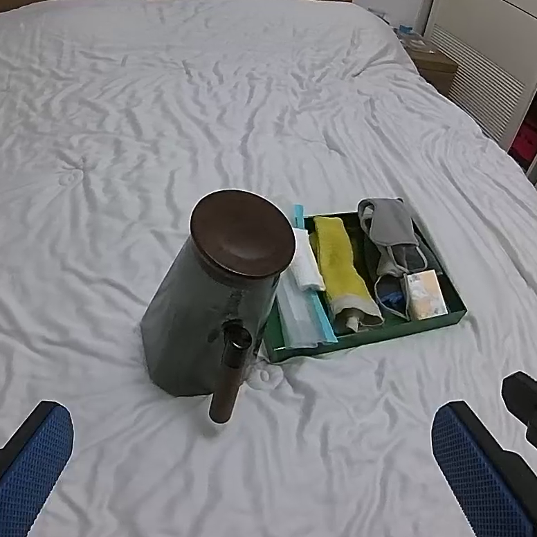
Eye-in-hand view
Q1. will need to grip the round brown lid at (239, 231), how wide is it
Roughly is fine.
A1. 9cm

Q2. The green tray at (367, 256) or the round brown lid at (239, 231), which one's closer?
A2. The round brown lid

